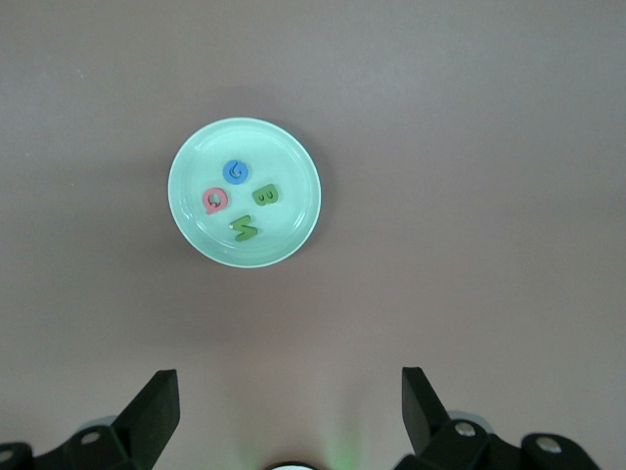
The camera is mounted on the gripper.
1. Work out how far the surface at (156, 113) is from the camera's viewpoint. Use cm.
48.1cm, roughly.
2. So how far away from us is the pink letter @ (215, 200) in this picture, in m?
Roughly 0.513m.
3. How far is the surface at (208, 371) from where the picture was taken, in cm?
60.2cm.
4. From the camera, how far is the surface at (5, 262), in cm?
About 53.7cm from the camera.
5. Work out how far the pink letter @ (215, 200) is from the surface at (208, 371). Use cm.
I get 28.2cm.
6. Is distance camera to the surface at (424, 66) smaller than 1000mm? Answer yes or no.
Yes
